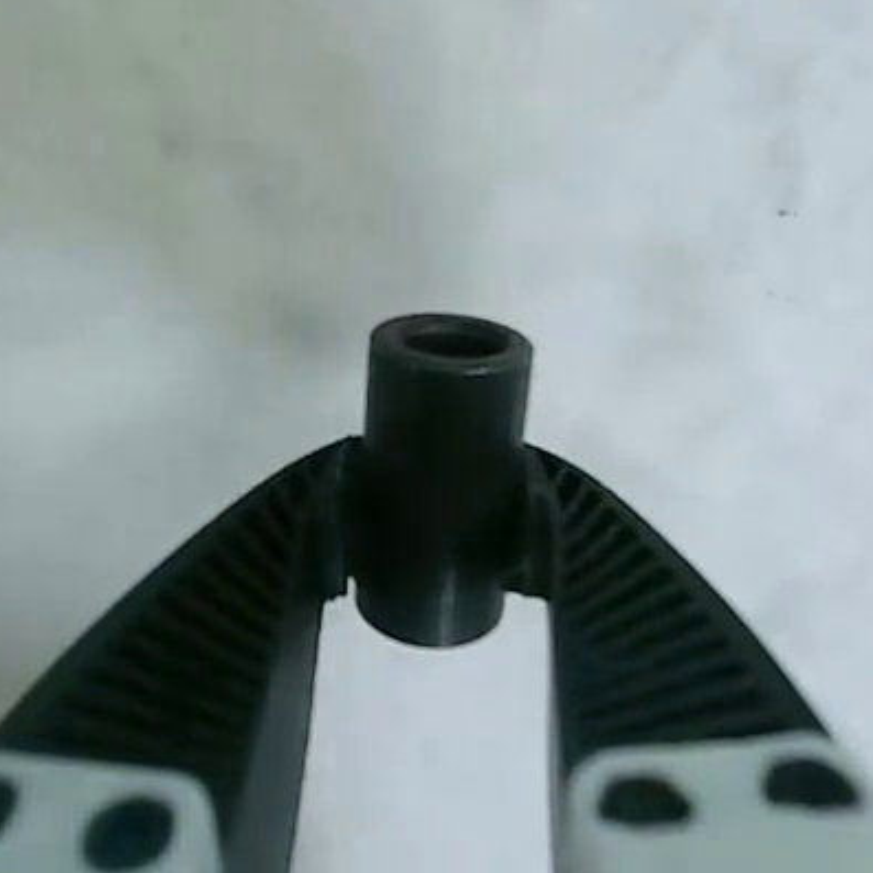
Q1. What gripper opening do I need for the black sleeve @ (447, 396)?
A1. The width across the black sleeve @ (447, 396) works out to 2.1 cm.

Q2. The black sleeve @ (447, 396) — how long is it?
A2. In real life, the black sleeve @ (447, 396) is about 4.1 cm long.

